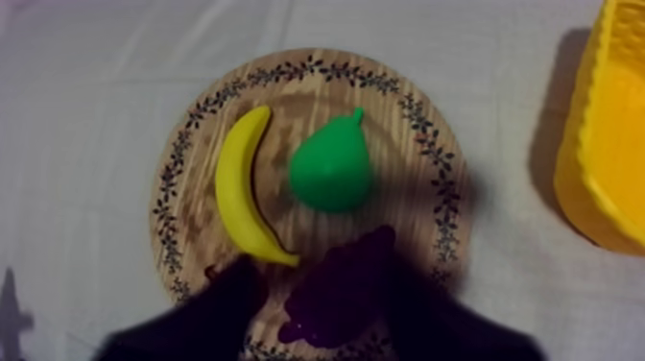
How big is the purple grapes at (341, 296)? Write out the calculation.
Physical size ≈ 10.5 cm
Opposite edges: (304, 338), (395, 237)
Apparent size = √((395 - 304)² + (338 - 237)²) = 136 px
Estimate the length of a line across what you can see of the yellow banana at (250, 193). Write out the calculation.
Physical size ≈ 12.3 cm
Opposite edges: (236, 122), (263, 260)
Apparent size = √((263 - 236)² + (260 - 122)²) = 141 px
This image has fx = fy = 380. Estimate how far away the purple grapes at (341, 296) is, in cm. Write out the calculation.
Distance = focal length × physical size / apparent size = 380 × 10.5 / 136 = 29.3 cm
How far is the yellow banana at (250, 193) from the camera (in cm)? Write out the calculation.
Distance = focal length × physical size / apparent size = 380 × 12.3 / 141 = 33.1 cm
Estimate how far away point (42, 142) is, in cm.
42.2
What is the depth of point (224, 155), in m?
0.317
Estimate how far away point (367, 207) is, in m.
0.320
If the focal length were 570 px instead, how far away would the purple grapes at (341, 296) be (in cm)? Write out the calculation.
Distance = focal length × physical size / apparent size = 570 × 10.5 / 136 = 44.0 cm
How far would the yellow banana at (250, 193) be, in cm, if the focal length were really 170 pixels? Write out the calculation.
Distance = focal length × physical size / apparent size = 170 × 12.3 / 141 = 14.8 cm
